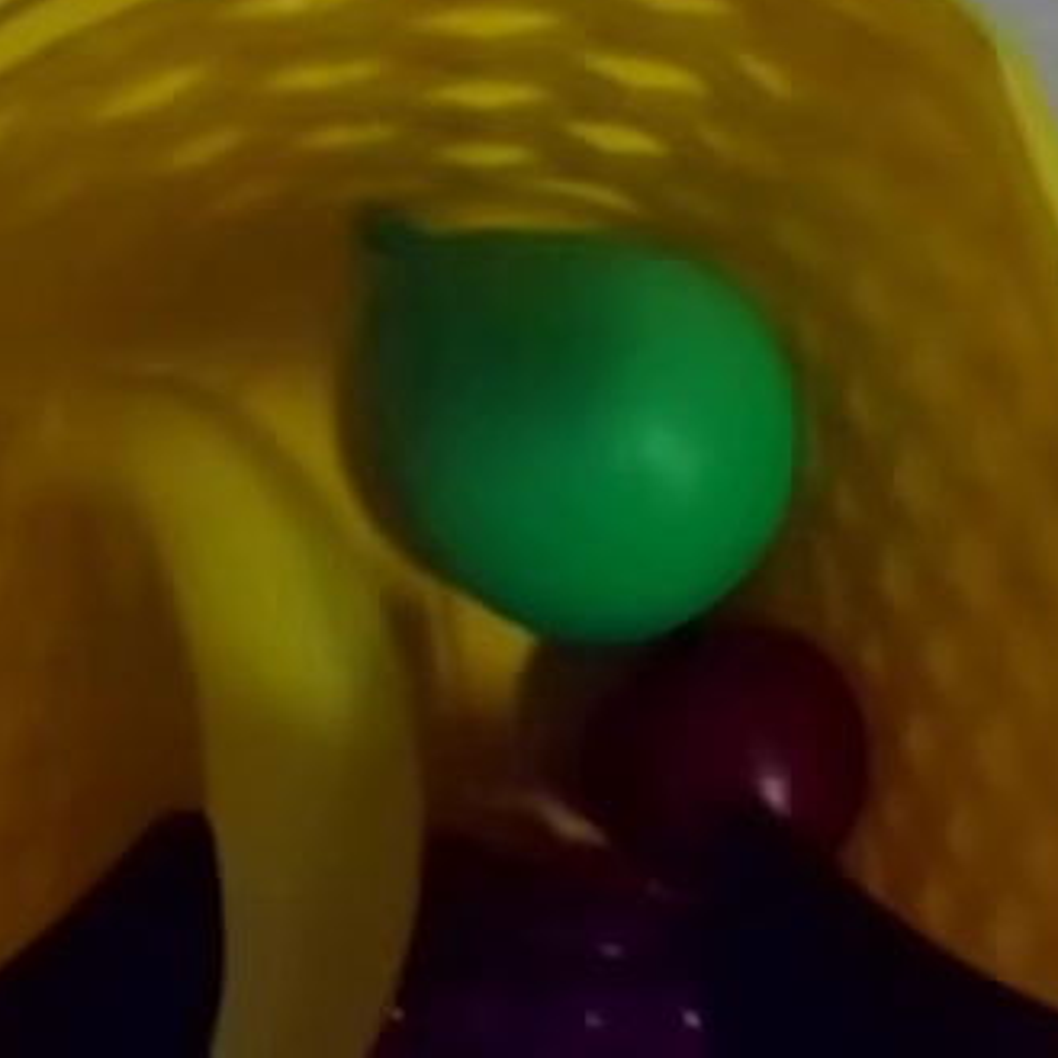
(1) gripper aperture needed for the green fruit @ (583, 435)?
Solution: roughly 78 mm
